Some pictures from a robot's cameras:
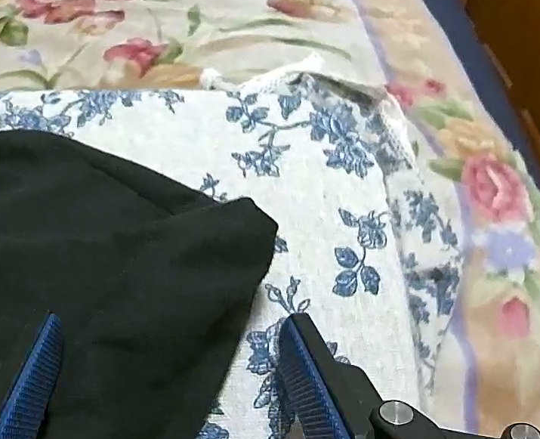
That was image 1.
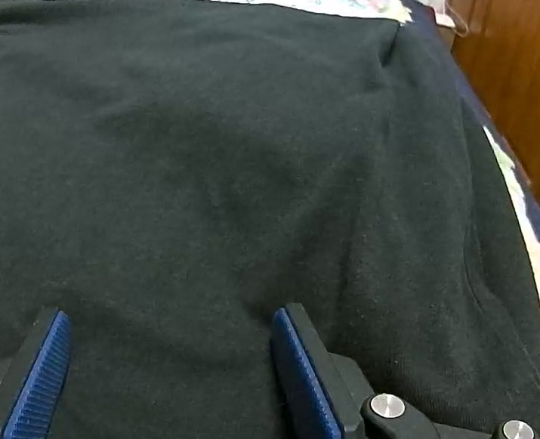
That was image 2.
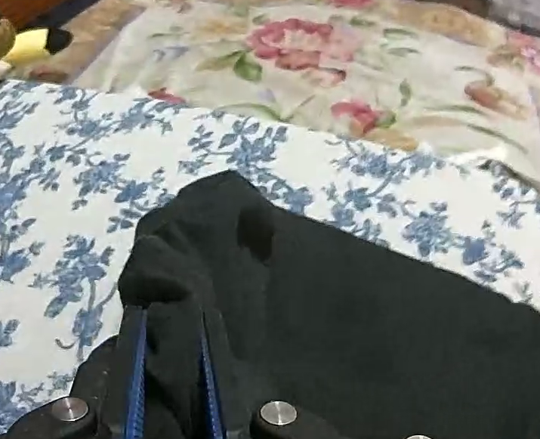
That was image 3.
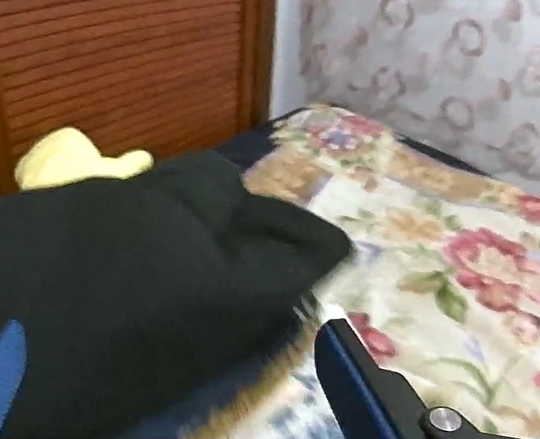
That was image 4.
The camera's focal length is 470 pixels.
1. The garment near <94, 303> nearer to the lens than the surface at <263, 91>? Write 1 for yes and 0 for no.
1
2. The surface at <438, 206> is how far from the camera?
108.0 centimeters
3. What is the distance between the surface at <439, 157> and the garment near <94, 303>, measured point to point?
123.4 centimeters
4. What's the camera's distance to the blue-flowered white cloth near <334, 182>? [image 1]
18.1 centimeters
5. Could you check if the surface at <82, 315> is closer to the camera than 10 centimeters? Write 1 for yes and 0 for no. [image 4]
0
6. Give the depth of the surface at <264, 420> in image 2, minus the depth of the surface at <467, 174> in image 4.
-109.2 centimeters
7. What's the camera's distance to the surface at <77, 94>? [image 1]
19.9 centimeters
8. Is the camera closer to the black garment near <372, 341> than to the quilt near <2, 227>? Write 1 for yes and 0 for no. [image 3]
1
